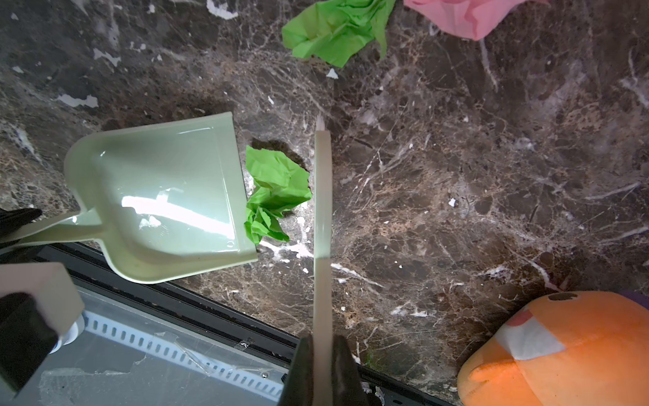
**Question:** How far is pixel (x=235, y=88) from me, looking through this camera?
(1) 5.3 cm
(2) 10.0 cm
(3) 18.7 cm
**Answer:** 3

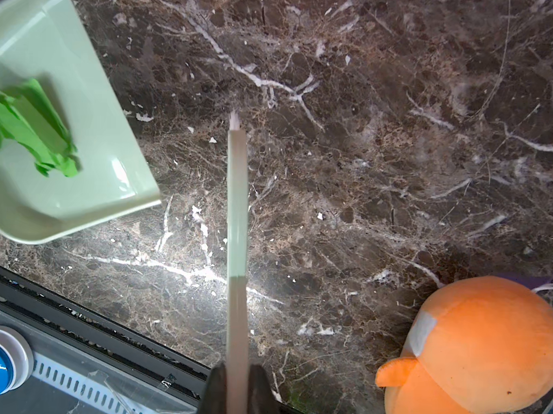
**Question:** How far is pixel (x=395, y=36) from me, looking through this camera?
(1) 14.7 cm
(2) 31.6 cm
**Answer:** 2

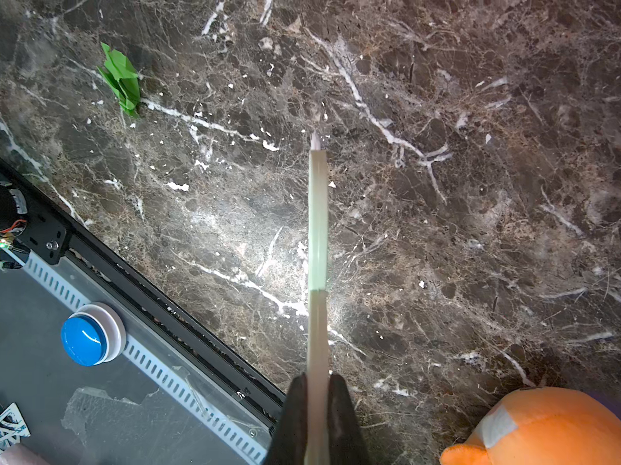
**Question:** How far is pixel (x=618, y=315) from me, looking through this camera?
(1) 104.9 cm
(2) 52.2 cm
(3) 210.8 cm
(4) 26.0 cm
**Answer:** 4

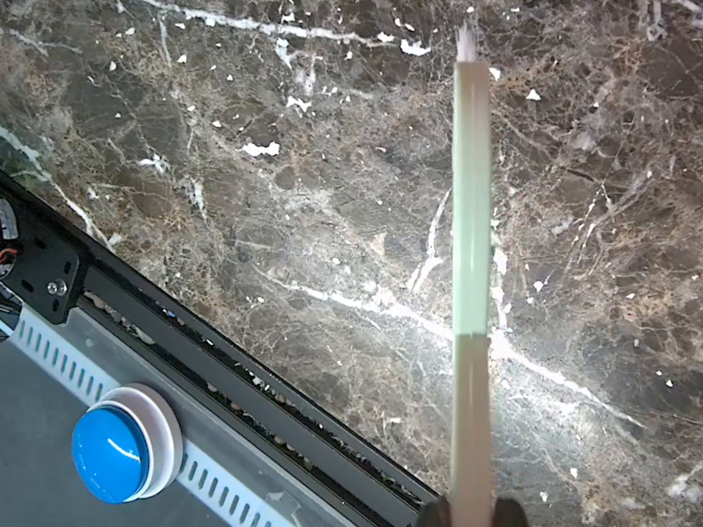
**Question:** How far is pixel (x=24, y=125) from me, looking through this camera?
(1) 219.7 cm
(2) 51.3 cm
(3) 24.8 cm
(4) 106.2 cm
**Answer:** 2

